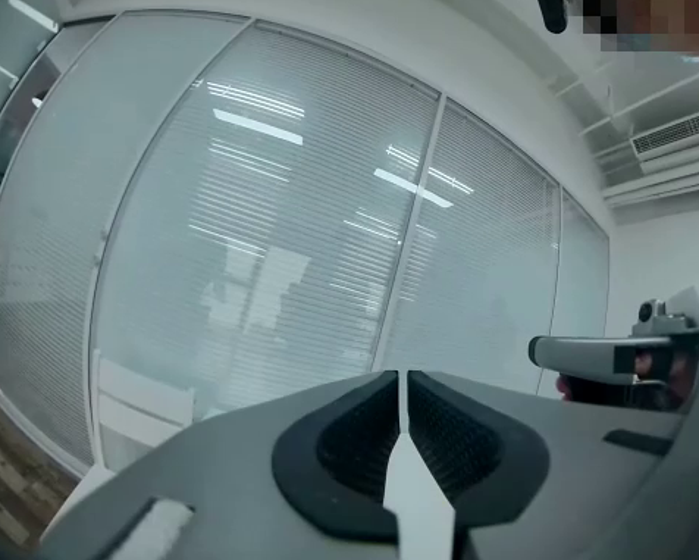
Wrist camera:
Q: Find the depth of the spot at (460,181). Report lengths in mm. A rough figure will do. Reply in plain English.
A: Close to 889 mm.
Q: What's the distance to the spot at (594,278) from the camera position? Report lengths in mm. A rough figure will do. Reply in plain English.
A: Approximately 1106 mm.
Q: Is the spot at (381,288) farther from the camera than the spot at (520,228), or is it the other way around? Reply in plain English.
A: The spot at (520,228) is further.
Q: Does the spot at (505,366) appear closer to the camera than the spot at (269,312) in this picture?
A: no
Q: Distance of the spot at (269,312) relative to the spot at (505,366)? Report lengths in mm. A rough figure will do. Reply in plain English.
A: Around 1106 mm, point to point.
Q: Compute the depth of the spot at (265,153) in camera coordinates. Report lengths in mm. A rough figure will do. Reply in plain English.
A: Close to 741 mm.
